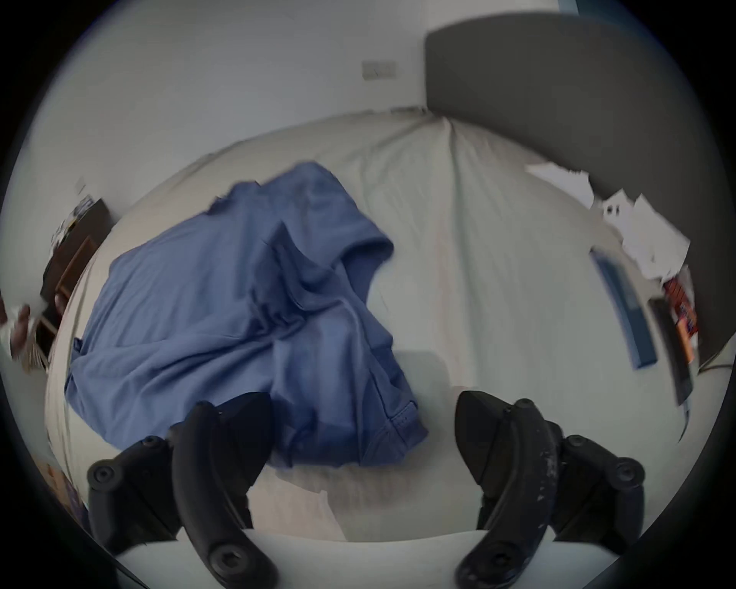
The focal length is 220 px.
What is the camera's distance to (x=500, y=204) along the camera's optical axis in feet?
0.776

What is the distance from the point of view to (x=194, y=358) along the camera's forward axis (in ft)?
0.368

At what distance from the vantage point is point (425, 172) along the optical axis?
0.299 meters

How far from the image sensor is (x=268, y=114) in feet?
2.552

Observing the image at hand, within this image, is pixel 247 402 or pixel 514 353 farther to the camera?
pixel 514 353

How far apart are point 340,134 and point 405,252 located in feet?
1.788

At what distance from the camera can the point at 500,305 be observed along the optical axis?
0.152 meters

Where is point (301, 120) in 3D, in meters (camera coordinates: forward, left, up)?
(0.852, 0.347, 0.903)

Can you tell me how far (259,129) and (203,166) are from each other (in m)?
0.381

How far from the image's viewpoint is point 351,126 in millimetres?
596

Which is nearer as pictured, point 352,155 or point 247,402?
point 247,402

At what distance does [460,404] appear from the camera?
0.092m

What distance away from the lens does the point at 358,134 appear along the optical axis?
19.67 inches

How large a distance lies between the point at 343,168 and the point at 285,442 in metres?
0.382

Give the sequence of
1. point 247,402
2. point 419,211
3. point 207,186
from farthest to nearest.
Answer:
point 207,186, point 419,211, point 247,402

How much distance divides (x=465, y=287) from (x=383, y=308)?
6.9 centimetres

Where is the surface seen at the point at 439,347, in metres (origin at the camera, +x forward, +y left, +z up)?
(0.139, -0.048, -0.035)

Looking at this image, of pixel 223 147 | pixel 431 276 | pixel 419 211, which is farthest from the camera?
pixel 223 147

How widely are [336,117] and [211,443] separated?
1.187 metres

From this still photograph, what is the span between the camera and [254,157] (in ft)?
1.659

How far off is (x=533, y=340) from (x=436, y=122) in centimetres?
79.3

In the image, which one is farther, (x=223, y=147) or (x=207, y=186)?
(x=223, y=147)

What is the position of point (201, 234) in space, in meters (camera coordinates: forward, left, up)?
(0.254, 0.247, 0.091)
